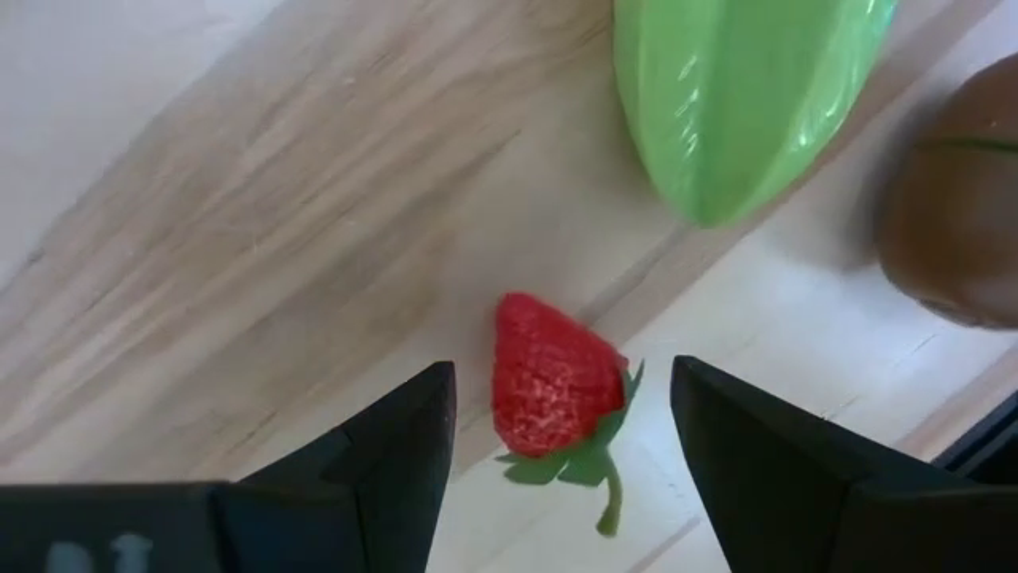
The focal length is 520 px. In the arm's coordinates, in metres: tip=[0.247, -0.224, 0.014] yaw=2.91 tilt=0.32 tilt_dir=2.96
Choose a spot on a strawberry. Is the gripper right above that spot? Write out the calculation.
Strawberry: pixel (554, 382)
Going straight down, the gripper lands at: (561, 381)
Gap right in the picture ≈ -0.004 m
Gap up in the picture ≈ 0.002 m
Picture right, in the arm's axes = (cos(yaw), sin(yaw)) = (cos(2.91), sin(2.91)) = (-0.973, 0.230)
Picture up, in the arm's axes = (-sin(yaw), cos(yaw)) = (-0.230, -0.973)
Move = gap right × picture right + gap up × picture up = -0.004 × (-0.973, 0.230) + 0.002 × (-0.230, -0.973) = (0.003, -0.003) m
Goal = tip + move = (0.247, -0.224) + (0.003, -0.003) = (0.250, -0.227) m
Distance to move = √(0.003² + (-0.003)²) = 0.004 m
Lined up (within 0.02 m)? 0.004 < 0.02, so yes
